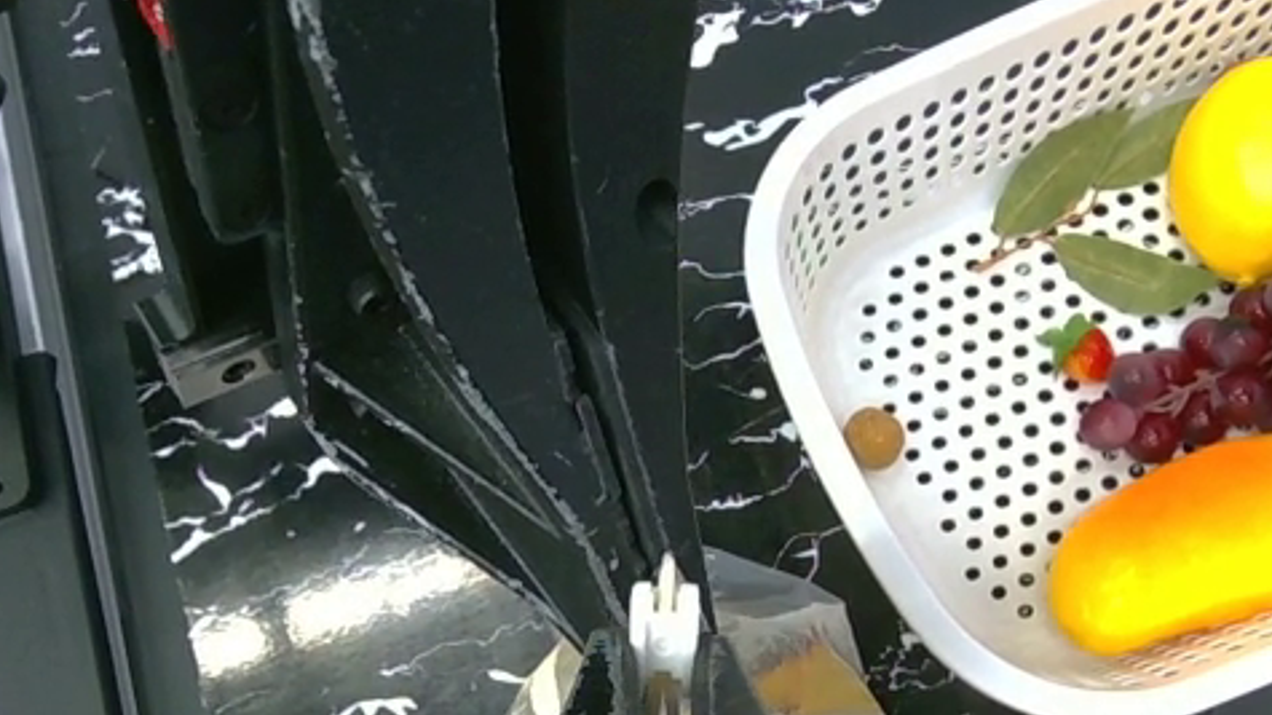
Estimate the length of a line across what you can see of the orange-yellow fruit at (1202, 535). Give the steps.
Real size ≈ 5.9 cm
Edges: (1176, 461), (1233, 620)
Size in pixels = √((1233 − 1176)² + (620 − 461)²) = 169 px
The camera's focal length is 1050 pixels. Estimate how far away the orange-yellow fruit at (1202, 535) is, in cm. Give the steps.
Depth = focal length × real size ÷ size in pixels = 1050 × 5.9 ÷ 169 = 36.7 cm
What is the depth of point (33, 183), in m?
0.49
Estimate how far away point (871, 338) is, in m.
0.44
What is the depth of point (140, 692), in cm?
43.4
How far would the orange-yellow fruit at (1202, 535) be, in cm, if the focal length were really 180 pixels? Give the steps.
Depth = focal length × real size ÷ size in pixels = 180 × 5.9 ÷ 169 = 6.3 cm
